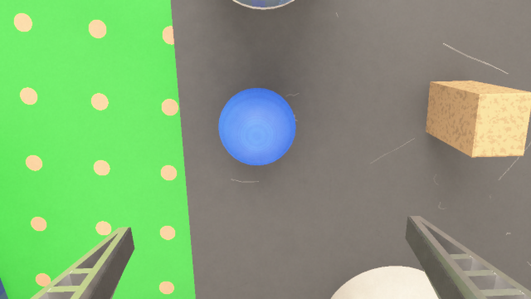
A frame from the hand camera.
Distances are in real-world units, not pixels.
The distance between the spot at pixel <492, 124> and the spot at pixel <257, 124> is 10.4 cm.
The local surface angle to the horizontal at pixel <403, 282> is 87 deg.
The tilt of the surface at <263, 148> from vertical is 68 deg.
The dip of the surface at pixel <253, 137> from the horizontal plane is 7 deg.
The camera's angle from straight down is 16 deg.
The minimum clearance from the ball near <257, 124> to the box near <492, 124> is 7.6 cm.
